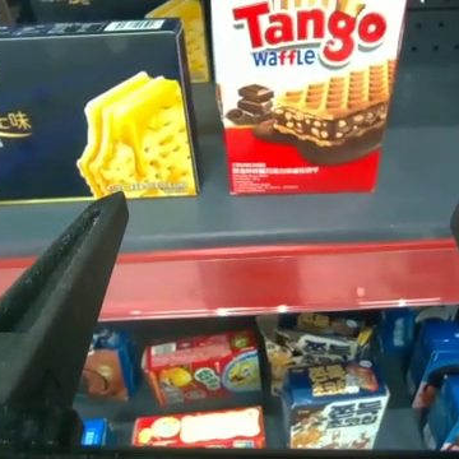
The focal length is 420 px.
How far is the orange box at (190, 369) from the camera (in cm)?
58.5
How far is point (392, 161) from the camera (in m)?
0.312
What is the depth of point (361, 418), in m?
0.469
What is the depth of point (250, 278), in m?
0.257
